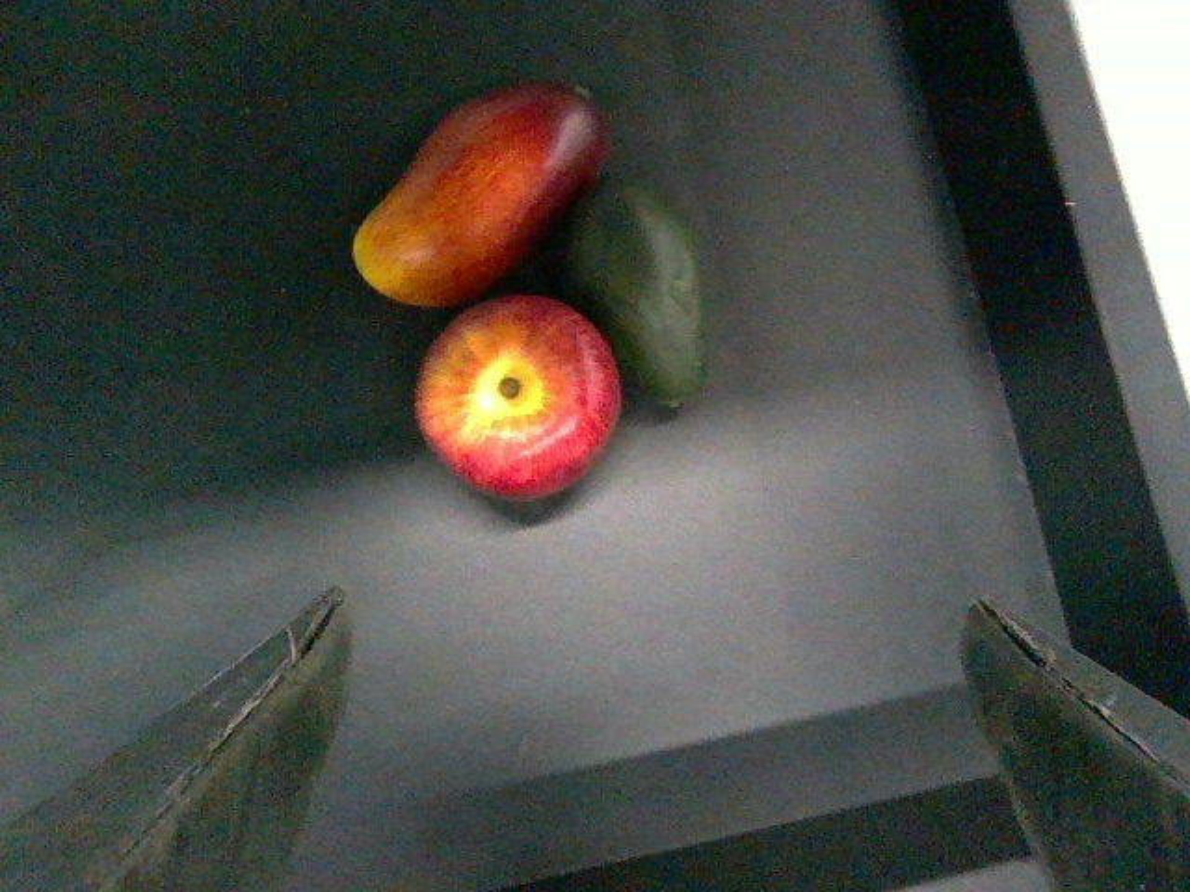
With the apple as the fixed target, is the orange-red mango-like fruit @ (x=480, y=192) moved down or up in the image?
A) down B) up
A) down
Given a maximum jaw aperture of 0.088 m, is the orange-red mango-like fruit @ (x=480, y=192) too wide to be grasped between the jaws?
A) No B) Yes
A) No
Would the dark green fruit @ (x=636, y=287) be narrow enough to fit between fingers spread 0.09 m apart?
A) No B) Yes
B) Yes
